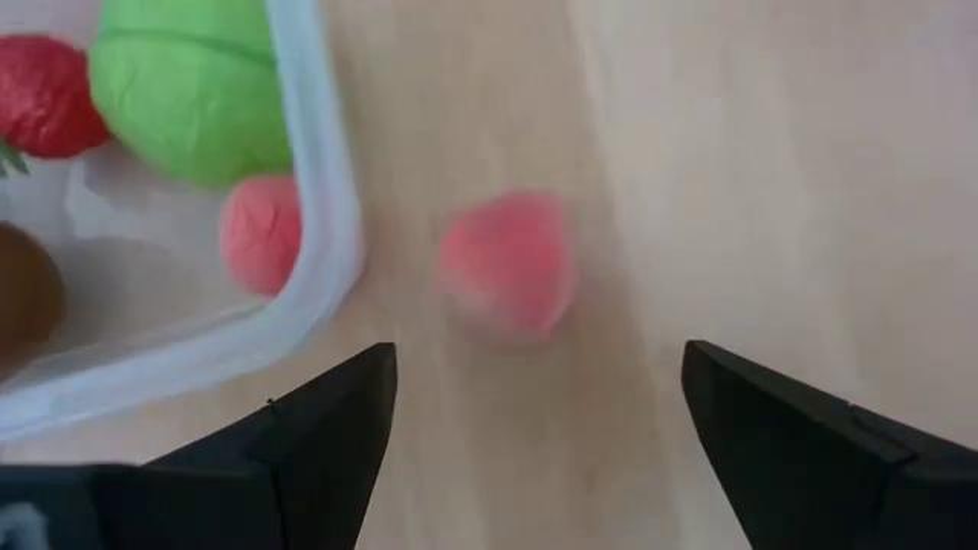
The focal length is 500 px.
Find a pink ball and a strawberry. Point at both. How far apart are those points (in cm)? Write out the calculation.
Pink ball: pixel (260, 214), depth ≈ 11.5 cm
Strawberry: pixel (52, 127), depth ≈ 12.7 cm
Offset in the image plane ≈ 6.4 cm
Depth offset = 12.7 - 11.5 = 1.2 cm
Total distance = √(offset in the image plane² + depth offset²) = √(6.4² + 1.2²) = 6.5 cm
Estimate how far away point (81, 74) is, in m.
0.131
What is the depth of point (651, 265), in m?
0.127
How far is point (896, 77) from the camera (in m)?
0.122
